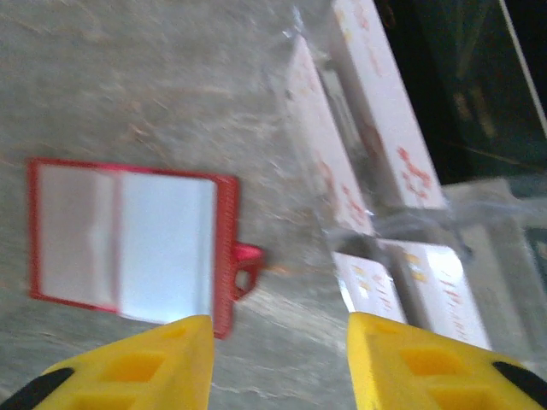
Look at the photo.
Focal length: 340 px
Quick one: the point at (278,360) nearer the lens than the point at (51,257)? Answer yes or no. yes
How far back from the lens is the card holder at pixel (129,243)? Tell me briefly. The distance from the camera to the card holder at pixel (129,243) is 0.227 m.
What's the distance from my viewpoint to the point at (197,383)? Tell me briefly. From the viewpoint of this photo, the point at (197,383) is 0.077 m away.
